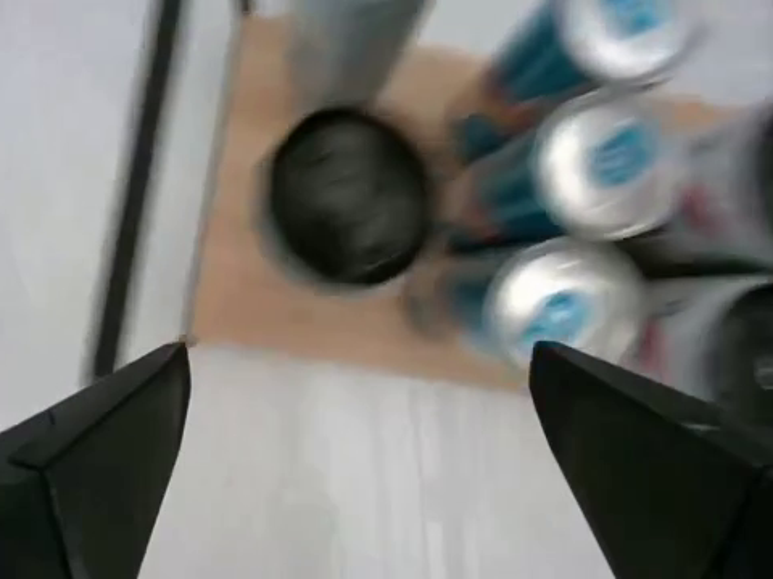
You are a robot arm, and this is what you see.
How far in front of the tool tip does the silver can near [509, 298] sit along the approach axis, ignoring sideways offset? I need it in cm. Answer in a sentence.
=> The approach depth from the fingertips to the silver can near [509, 298] is about 6.9 cm.
Relative to my fingertips, how far to the side is the silver can near [509, 298]? I need it in cm. Answer in a sentence.
=> Taken left-right from the claw, the silver can near [509, 298] is located 5.7 cm right.
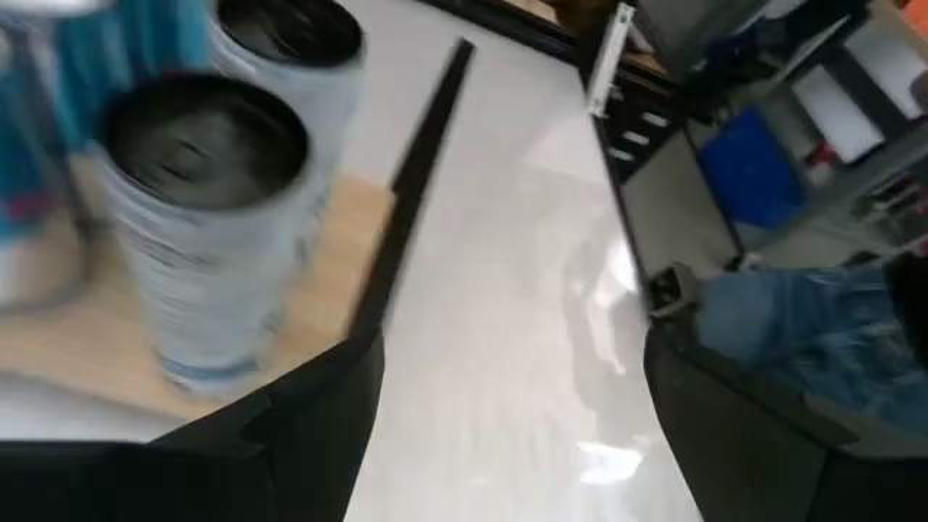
How far in front of the tool tip does the can near [205, 151] sit along the approach axis, ignoring sideways offset? I need it in cm. Answer in a sentence.
=> The approach depth from the fingertips to the can near [205, 151] is about 3.6 cm.
Relative to my fingertips, how far to the side is the can near [205, 151]? I need it in cm. Answer in a sentence.
=> Taken left-right from the claw, the can near [205, 151] is located 8.4 cm left.
